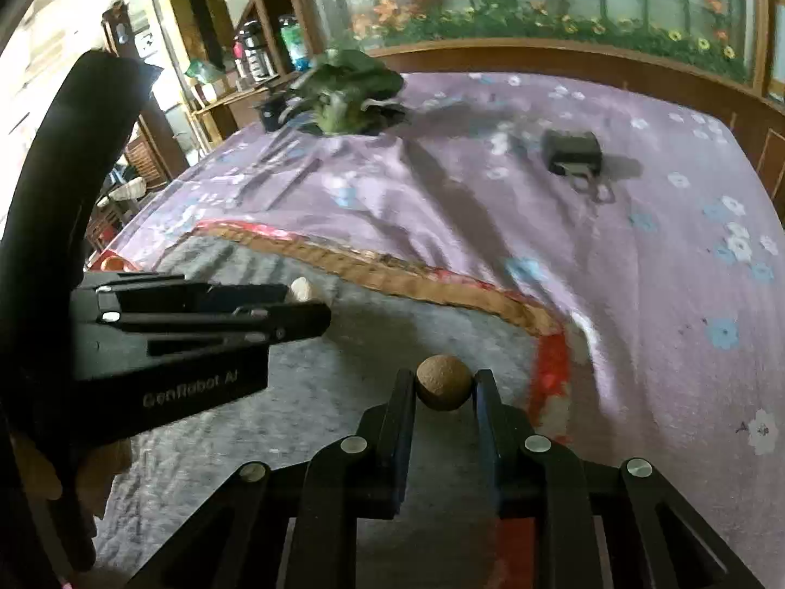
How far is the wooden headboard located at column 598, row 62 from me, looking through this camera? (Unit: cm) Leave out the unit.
80.7
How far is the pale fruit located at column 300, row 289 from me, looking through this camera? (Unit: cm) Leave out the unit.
16.8
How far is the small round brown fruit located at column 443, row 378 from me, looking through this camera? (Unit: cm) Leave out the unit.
11.0
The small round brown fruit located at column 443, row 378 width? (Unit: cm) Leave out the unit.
1.9
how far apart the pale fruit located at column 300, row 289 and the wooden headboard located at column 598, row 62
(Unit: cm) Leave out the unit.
116.1
